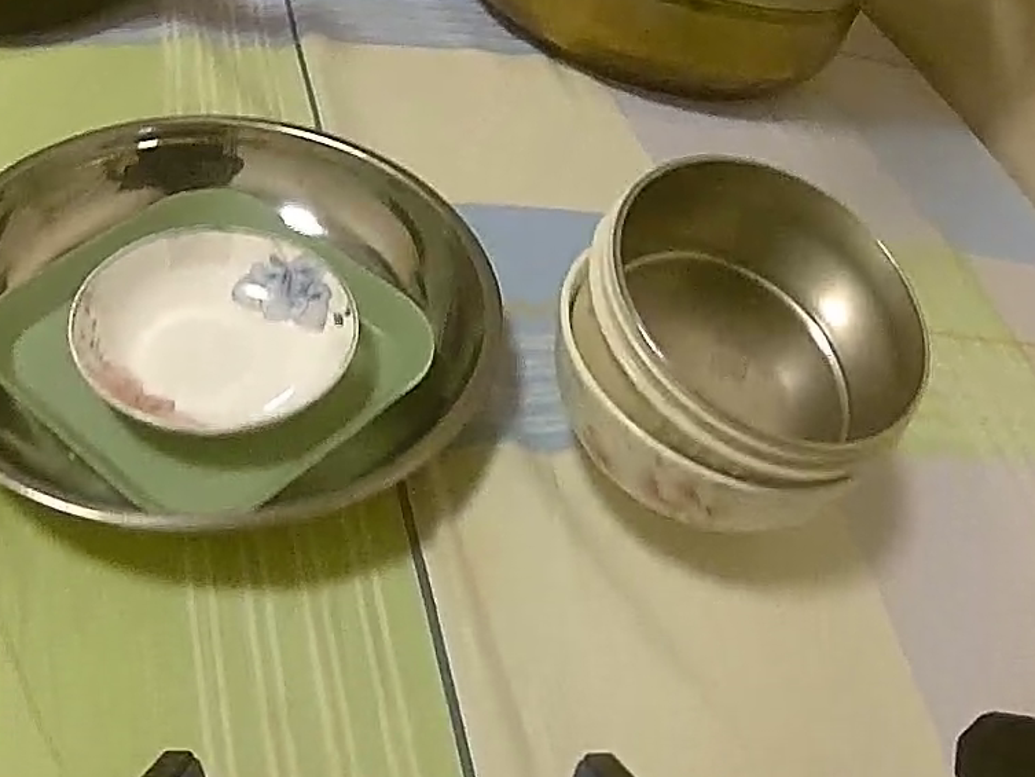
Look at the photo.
1. To keep a napkin apart from the steel bowl near (76, 189), which side of the photo, right or left, should it be placed on?
(A) left
(B) right
B
2. Hit the green square plate near (176, 475) sideways toward the farthest side edge of the frame. Which way is that, right or left?
(A) left
(B) right
B
